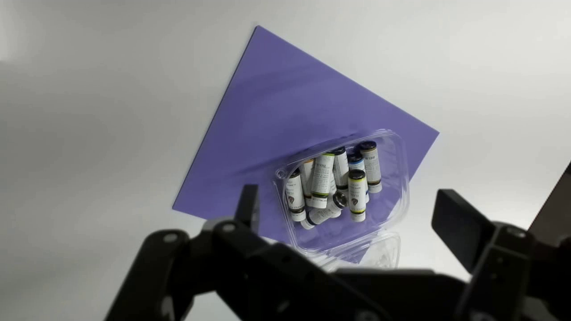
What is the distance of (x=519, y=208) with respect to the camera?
63.0cm

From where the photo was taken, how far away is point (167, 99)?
38.2 centimetres

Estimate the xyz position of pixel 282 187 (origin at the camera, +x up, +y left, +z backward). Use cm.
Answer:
(-3.6, 0.7, -45.8)

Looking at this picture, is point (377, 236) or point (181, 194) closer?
point (181, 194)

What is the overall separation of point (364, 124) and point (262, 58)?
0.565 feet

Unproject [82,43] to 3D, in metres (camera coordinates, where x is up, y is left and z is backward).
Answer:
(0.122, 0.212, -0.339)

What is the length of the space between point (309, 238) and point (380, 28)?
318 mm

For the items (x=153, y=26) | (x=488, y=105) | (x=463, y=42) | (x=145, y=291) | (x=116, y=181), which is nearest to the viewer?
(x=145, y=291)

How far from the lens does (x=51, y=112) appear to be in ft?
1.164

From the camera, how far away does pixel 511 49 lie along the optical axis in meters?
0.488

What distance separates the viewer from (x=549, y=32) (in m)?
0.495

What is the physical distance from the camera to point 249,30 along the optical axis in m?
0.378

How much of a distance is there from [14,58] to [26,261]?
0.810ft

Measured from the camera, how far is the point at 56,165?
37.6 cm

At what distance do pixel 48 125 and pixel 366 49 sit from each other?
0.385m

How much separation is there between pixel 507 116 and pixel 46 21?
0.638 m

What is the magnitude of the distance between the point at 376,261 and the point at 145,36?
49.0 centimetres

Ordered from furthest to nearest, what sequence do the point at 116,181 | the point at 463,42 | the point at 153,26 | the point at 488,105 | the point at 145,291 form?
the point at 488,105
the point at 463,42
the point at 116,181
the point at 153,26
the point at 145,291

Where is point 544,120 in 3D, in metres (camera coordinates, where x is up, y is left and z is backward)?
(0.071, -0.439, -0.560)

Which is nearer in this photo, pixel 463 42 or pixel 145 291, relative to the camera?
pixel 145 291

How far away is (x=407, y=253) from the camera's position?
58.9cm

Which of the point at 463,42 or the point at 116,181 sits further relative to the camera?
the point at 463,42

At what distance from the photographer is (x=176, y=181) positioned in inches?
16.58
